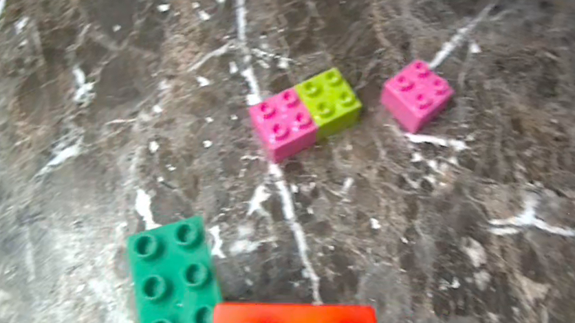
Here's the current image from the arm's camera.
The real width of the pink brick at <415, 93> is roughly 1.4 inches.
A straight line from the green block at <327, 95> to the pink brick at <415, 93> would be 2.2 inches long.
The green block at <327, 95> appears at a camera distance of 11.4 inches.
